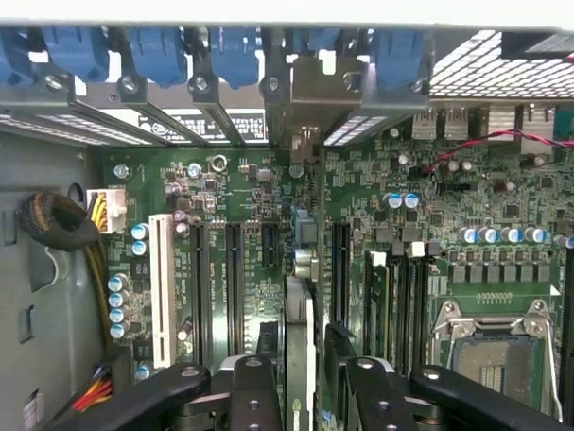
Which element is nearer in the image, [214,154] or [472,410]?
[472,410]

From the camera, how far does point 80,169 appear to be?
0.200 m

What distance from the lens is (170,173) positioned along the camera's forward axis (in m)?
0.212

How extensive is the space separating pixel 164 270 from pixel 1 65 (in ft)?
0.435

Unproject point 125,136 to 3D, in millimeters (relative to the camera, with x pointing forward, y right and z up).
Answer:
(173, -75, 37)

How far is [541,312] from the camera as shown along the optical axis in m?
0.226

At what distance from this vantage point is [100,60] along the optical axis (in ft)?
0.312

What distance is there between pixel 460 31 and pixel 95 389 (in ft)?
0.703

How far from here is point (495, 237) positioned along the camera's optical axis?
0.214 m

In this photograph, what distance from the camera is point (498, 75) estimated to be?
0.471ft

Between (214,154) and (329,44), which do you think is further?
(214,154)

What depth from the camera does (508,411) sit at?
8.2 cm

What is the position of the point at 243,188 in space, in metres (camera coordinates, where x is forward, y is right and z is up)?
(0.215, -0.025, 0.016)

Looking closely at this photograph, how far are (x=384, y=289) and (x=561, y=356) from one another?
0.125m

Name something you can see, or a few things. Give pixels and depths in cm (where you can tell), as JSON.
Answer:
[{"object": "motherboard", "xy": [220, 176], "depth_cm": 21.4}, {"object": "empty processor socket", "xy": [495, 352], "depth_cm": 22.5}, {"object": "gpu", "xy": [302, 299]}]

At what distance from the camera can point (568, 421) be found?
23.0cm

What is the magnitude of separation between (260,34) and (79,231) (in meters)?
0.123

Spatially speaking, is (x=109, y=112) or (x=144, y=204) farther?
(x=144, y=204)
